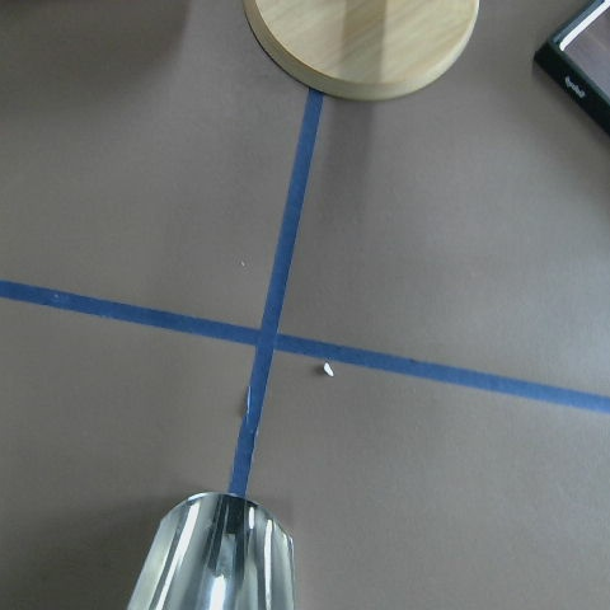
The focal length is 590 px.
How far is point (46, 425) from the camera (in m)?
0.325
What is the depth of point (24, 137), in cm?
34.5
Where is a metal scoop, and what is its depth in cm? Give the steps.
Pixel: (221, 555)
Edges: (149, 551), (292, 551)
Size in the image = 292 - 149 = 143 px
True size ≈ 7.7 cm
Depth = focal length × true size / size in the image = 590 × 7.7 / 143 = 31.8 cm
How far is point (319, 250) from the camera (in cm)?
34.9
